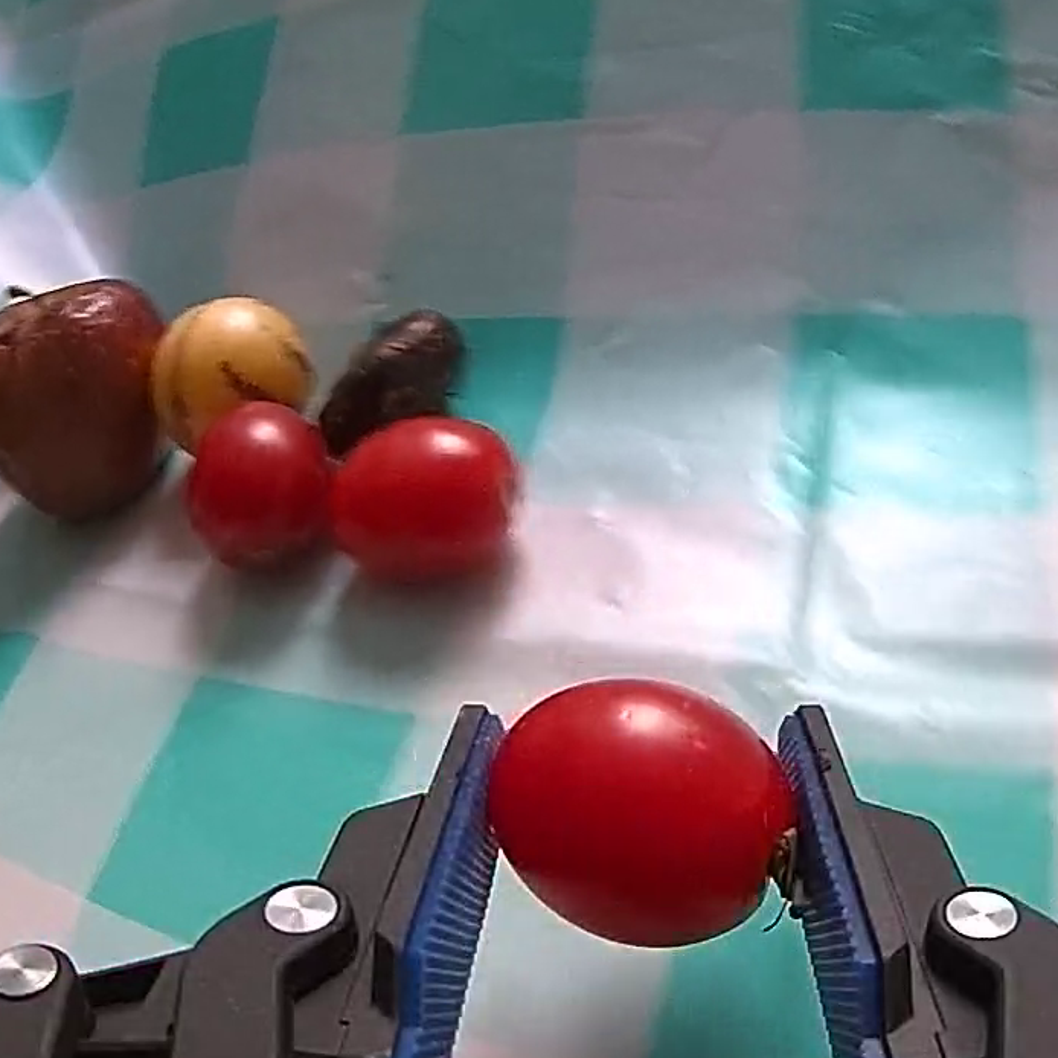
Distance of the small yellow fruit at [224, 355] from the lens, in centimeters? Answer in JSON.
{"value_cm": 21.0}

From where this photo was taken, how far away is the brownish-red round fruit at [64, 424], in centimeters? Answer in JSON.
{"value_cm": 20.5}

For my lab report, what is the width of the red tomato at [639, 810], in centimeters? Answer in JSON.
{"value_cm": 3.4}

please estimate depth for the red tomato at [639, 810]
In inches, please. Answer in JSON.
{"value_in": 3.9}

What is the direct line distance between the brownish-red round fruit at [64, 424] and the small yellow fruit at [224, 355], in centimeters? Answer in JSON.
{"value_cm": 4.8}

